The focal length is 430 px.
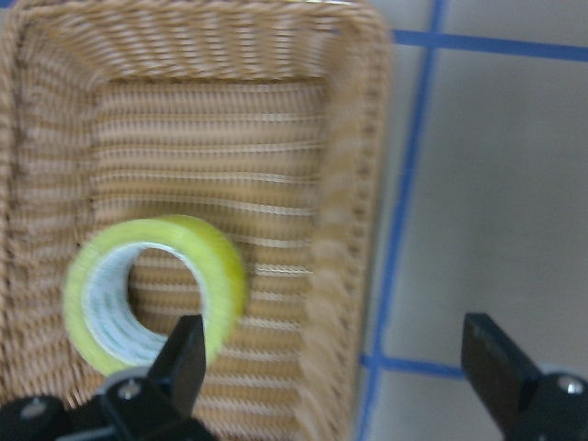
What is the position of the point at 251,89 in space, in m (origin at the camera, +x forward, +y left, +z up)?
(0.304, 0.036, 0.091)

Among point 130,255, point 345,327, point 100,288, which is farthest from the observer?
point 130,255

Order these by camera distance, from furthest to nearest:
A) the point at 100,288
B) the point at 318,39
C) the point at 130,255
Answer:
the point at 130,255
the point at 100,288
the point at 318,39

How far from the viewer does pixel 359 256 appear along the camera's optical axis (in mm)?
239

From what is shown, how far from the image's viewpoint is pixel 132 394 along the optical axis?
0.097 m

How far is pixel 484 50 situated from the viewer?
29.4 centimetres

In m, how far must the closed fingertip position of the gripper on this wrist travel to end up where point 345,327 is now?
0.083

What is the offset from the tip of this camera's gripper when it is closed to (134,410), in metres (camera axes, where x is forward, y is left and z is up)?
(-0.068, 0.047, -0.002)

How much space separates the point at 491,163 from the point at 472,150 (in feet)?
0.050

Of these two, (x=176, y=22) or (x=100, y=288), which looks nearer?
(x=176, y=22)

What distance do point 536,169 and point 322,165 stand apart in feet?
0.477

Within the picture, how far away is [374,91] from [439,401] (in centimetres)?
22.2

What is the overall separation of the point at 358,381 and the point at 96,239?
0.674 feet

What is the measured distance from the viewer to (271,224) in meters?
0.310

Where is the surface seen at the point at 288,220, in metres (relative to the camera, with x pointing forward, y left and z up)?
(0.308, 0.010, -0.001)

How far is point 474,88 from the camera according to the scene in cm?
29.3

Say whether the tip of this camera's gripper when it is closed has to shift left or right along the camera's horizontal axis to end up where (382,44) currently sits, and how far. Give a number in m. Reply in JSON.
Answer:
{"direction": "right", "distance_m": 0.033}

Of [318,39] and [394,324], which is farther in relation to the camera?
[394,324]

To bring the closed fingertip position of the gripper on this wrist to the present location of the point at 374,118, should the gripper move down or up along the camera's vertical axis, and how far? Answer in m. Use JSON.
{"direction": "up", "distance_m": 0.094}

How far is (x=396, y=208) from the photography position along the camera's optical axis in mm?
303

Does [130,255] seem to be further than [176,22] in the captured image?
Yes

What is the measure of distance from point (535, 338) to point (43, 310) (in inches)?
13.23

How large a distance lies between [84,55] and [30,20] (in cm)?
3.9

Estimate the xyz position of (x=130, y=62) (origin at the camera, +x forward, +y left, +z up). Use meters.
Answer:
(0.297, 0.118, 0.108)

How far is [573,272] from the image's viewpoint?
0.294 m

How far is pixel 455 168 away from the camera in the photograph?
11.72 inches

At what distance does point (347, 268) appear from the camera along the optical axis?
0.791 feet
